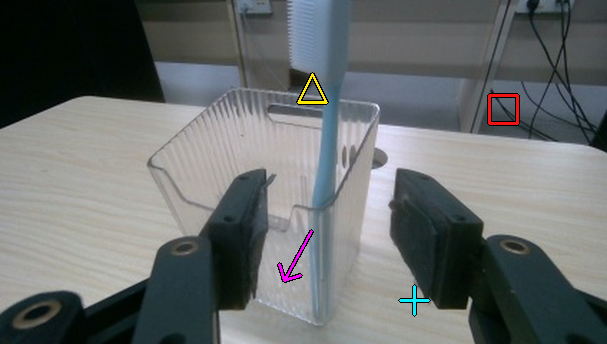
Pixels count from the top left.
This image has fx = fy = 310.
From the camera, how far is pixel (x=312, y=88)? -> approximately 226.7cm
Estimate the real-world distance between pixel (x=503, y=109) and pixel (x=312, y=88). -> approximately 121.3cm
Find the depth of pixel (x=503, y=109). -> approximately 178.5cm
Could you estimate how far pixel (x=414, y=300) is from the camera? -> approximately 20.9cm
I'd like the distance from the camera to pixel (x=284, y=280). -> approximately 18.6cm
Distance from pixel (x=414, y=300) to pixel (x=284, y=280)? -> approximately 9.2cm
